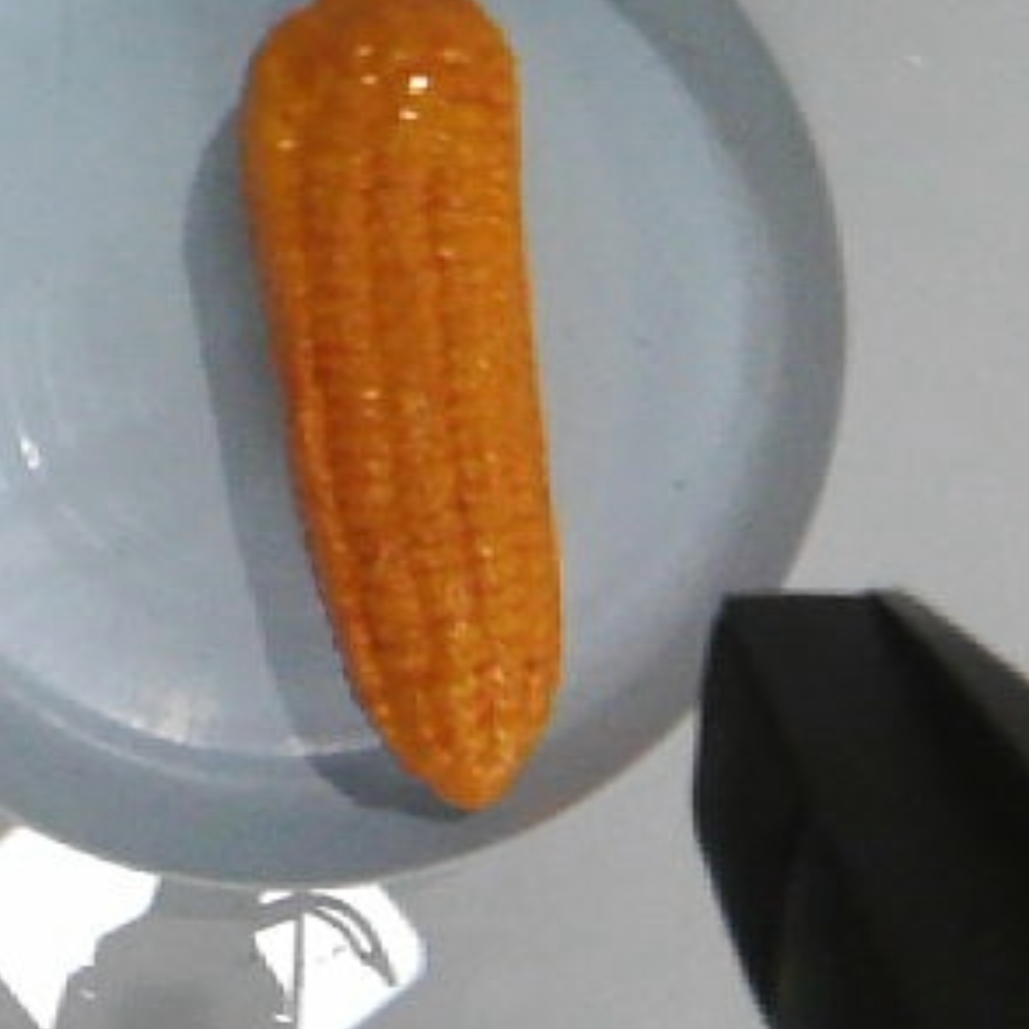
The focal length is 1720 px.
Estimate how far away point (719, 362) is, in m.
0.30
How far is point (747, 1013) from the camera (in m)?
0.31
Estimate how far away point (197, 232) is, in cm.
30.3
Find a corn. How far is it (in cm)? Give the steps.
Position in the image: (383, 89)
Opposite edges: (288, 396), (533, 375)
Size in pixels = √((533 - 288)² + (396 - 375)²) = 246 px
Physical size ≈ 3.8 cm
Depth = focal length · physical size / size in pixels = 1720 · 3.8 / 246 = 26.6 cm
